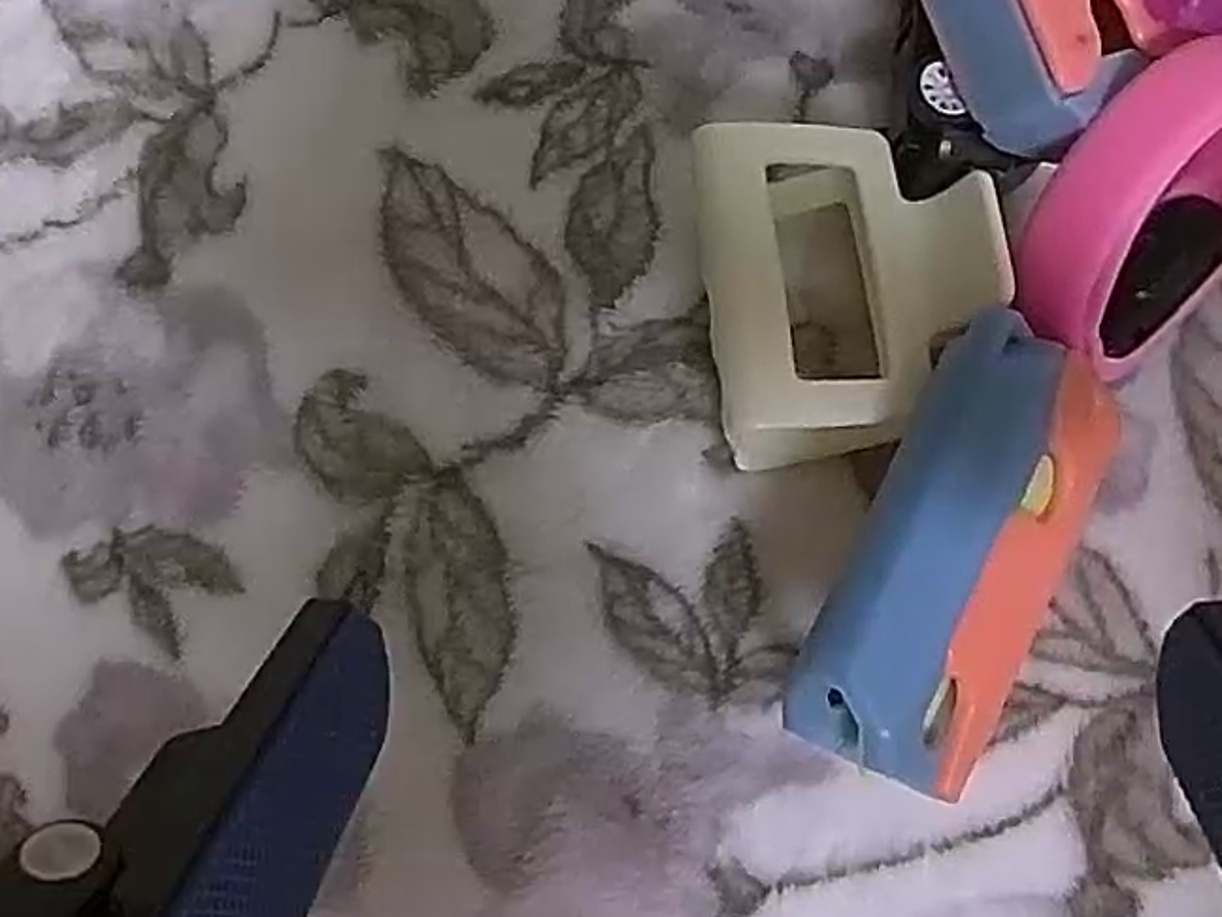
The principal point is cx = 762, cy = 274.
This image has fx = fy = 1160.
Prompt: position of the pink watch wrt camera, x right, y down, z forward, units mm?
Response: (56, -11, 171)

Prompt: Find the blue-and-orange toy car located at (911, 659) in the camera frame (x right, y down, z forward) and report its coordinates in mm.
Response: (20, 49, 155)

